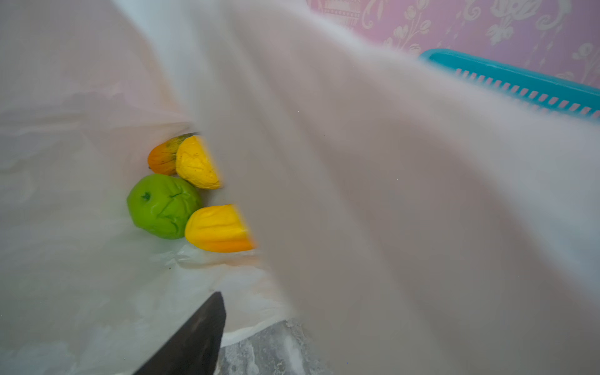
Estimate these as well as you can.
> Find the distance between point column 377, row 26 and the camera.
around 44.2 cm
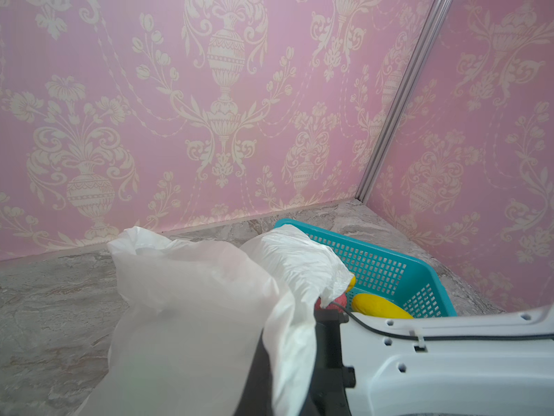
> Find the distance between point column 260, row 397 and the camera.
around 6.2 cm
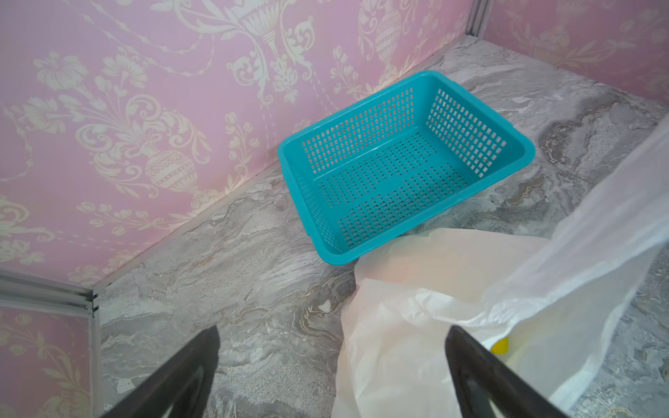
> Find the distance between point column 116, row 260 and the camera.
around 52.7 cm
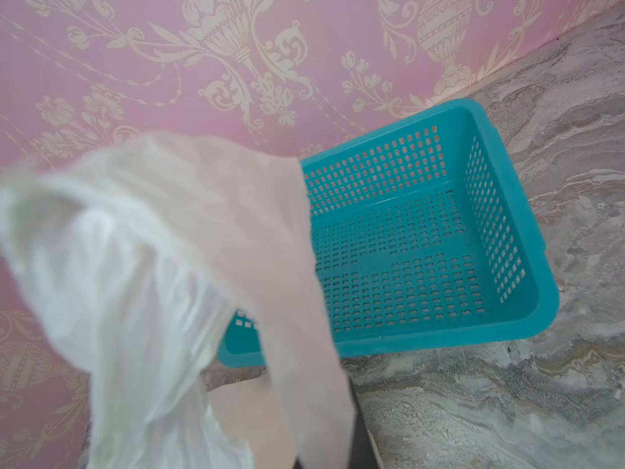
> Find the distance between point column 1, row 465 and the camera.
around 53.0 cm
